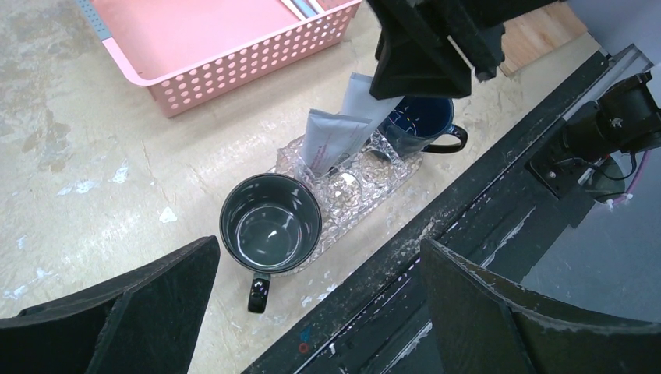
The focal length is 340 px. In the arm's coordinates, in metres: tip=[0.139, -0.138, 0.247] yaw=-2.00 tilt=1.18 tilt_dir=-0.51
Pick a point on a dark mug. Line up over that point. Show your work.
Dark mug: at (269, 213)
Going straight down, the gripper lands at: (288, 273)
Offset right in the image ≈ -0.019 m
Offset up in the image ≈ 0.070 m
Image right, in the arm's axes = (cos(yaw), sin(yaw)) = (cos(-2.00), sin(-2.00)) = (-0.416, -0.909)
Image up, in the arm's axes = (-sin(yaw), cos(yaw)) = (0.909, -0.416)
Move = offset right * image right + offset up * image up = -0.019 * (-0.416, -0.909) + 0.070 * (0.909, -0.416) = (0.072, -0.012) m
Target = tip + move = (0.139, -0.138) + (0.072, -0.012) = (0.211, -0.150) m
Distance to move = sqrt(0.072^2 + (-0.012)^2) = 0.073 m
Lined up to begin with (within 0.02 m)? 0.073 >= 0.02, so no
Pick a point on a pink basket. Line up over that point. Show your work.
Pink basket: at (191, 47)
Going straight down, the gripper lands at: (288, 273)
Offset right in the image ≈ -0.135 m
Offset up in the image ≈ 0.287 m
Image right, in the arm's axes = (cos(yaw), sin(yaw)) = (cos(-2.00), sin(-2.00)) = (-0.416, -0.909)
Image up, in the arm's axes = (-sin(yaw), cos(yaw)) = (0.909, -0.416)
Move = offset right * image right + offset up * image up = -0.135 * (-0.416, -0.909) + 0.287 * (0.909, -0.416) = (0.317, 0.003) m
Target = tip + move = (0.139, -0.138) + (0.317, 0.003) = (0.456, -0.135) m
Distance to move = sqrt(0.317^2 + 0.003^2) = 0.317 m
Lined up to begin with (within 0.02 m)? 0.317 >= 0.02, so no
